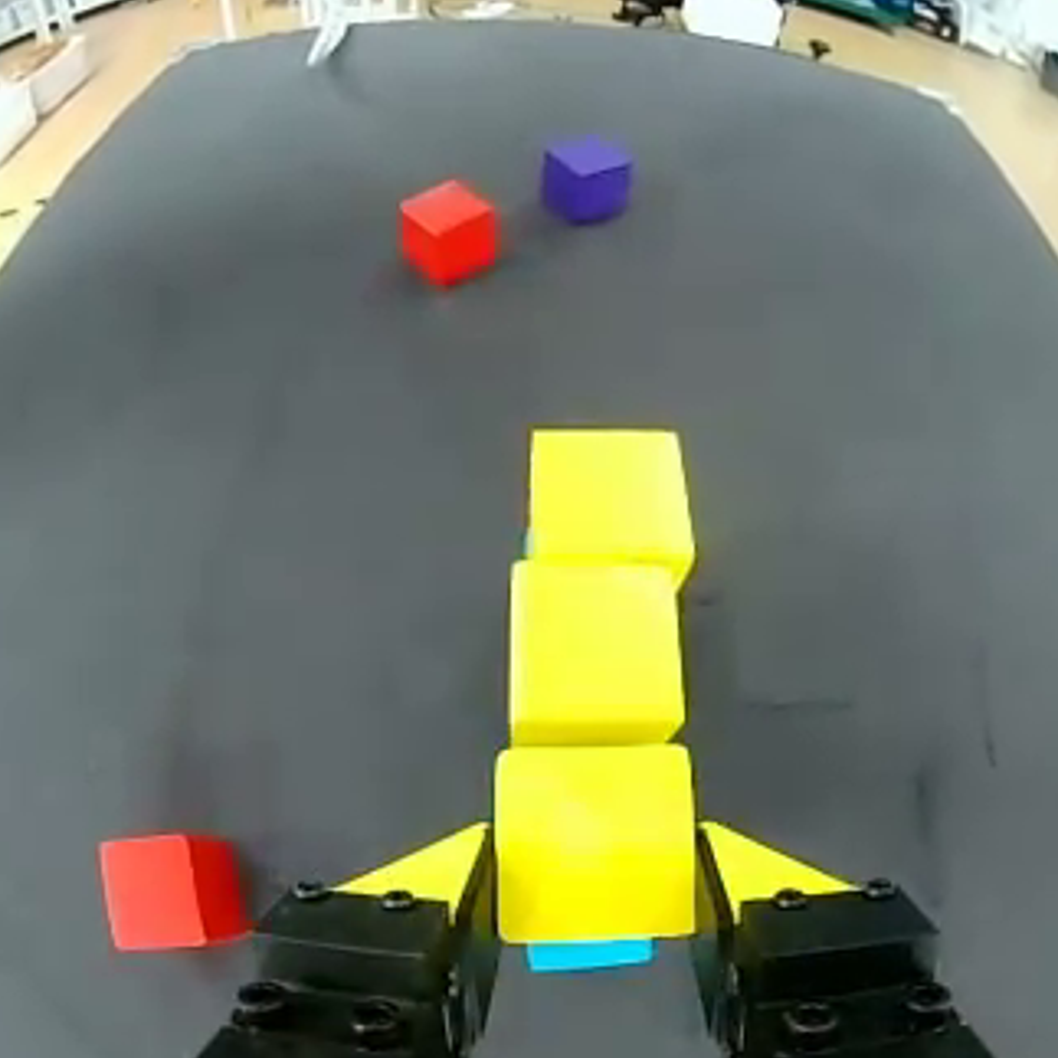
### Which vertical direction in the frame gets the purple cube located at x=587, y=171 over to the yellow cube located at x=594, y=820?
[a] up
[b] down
[b]

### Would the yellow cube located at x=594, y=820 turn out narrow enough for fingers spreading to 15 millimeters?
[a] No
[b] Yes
[a]

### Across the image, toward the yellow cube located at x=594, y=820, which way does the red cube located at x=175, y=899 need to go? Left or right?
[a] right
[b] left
[a]

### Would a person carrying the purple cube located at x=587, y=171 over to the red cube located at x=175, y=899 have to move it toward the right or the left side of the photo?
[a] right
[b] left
[b]

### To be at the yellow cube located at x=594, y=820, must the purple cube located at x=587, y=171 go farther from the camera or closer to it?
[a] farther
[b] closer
[b]

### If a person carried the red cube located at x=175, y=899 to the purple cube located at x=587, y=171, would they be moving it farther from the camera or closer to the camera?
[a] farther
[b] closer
[a]

